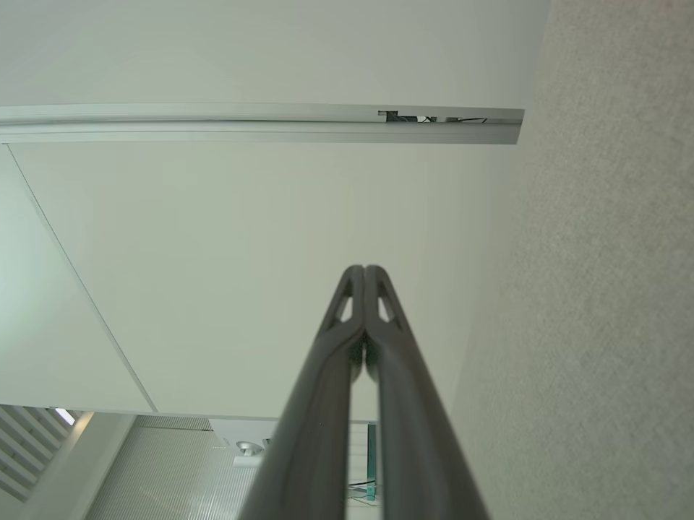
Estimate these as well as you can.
**Tell me the distance from the viewpoint to the point at (562,95).
A) 0.124 m B) 0.250 m**
B

**Which has the larger depth value, the point at (443,310) or the point at (674,266)?
A) the point at (674,266) B) the point at (443,310)**
B

**What distance is the point at (643,195) from the camera at?
A) 0.318 m B) 0.165 m**
B

**Estimate how far from the lens the point at (12,313) is.
A) 0.147 m B) 0.283 m C) 0.544 m D) 1.048 m**
D

